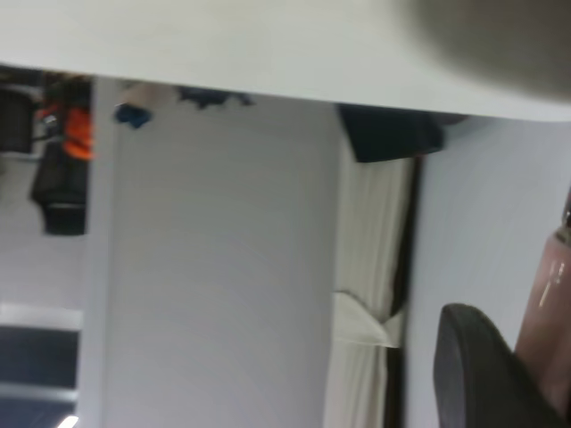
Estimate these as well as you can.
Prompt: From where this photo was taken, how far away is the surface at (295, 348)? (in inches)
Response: About 56.0 inches

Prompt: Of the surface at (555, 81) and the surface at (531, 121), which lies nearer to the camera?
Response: The surface at (555, 81)

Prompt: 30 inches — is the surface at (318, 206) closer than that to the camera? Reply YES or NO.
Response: NO

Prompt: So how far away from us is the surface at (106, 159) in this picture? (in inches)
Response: About 56.4 inches

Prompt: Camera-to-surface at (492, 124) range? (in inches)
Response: About 33.4 inches

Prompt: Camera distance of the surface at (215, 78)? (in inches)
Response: About 21.2 inches

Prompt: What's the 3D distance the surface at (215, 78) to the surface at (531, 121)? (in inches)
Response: About 17.3 inches

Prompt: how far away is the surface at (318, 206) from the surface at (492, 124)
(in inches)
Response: About 26.1 inches

